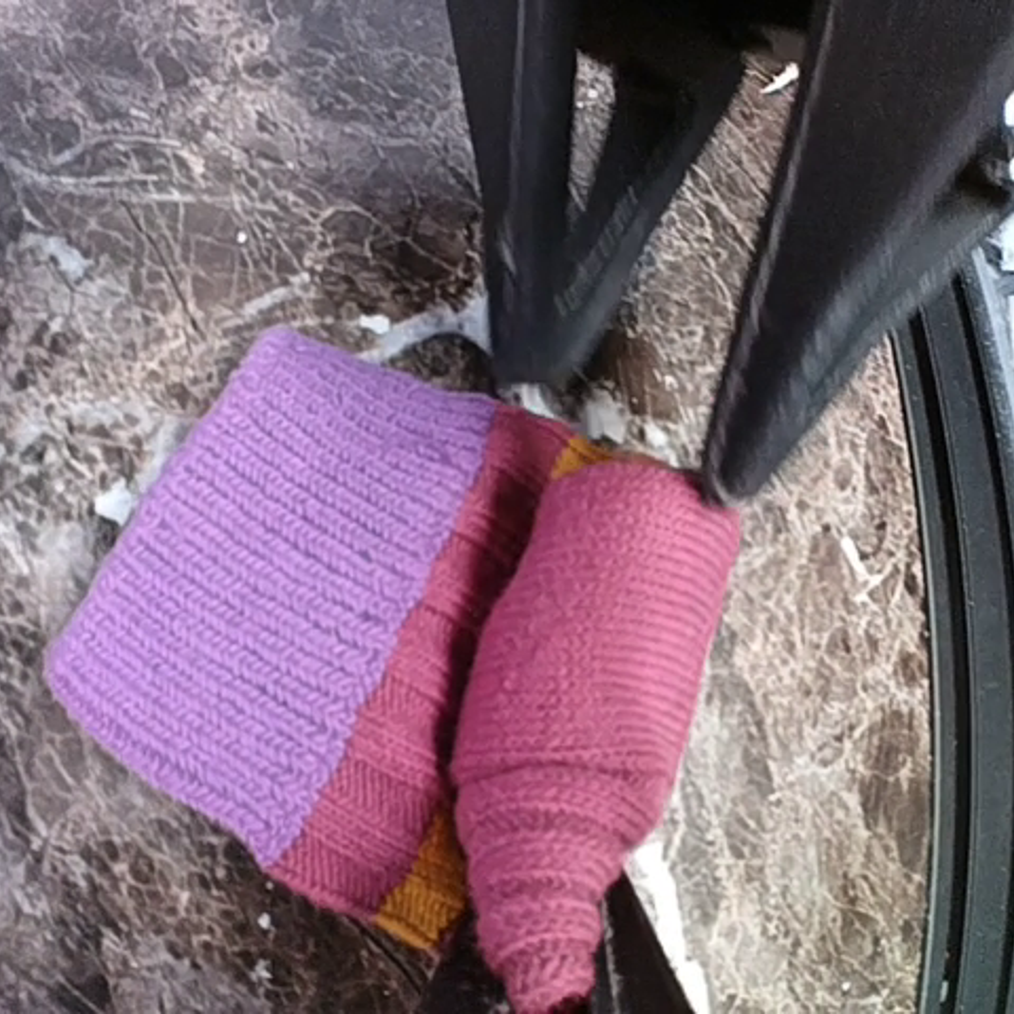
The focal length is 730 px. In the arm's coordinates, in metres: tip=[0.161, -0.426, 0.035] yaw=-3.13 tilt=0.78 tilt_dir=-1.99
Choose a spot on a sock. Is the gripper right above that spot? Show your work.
Sock: pixel (265, 649)
Spot straight below the gripper: (497, 858)
Error right in the picture ≈ -0.039 m
Error up in the picture ≈ 0.032 m
Picture right, in the arm's axes = (cos(yaw), sin(yaw)) = (cos(-3.13), sin(-3.13)) = (-1.000, -0.012)
Picture up, in the arm's axes = (-sin(yaw), cos(yaw)) = (0.012, -1.000)
Move = error right × picture right + error up × picture up = -0.039 × (-1.000, -0.012) + 0.032 × (0.012, -1.000) = (0.039, -0.032) m
Goal = tip + move = (0.161, -0.426) + (0.039, -0.032) = (0.200, -0.458) m
Distance to move = √(0.039² + (-0.032)²) = 0.050 m
Lined up (within 0.02 m)? 0.050 ≥ 0.02, so no
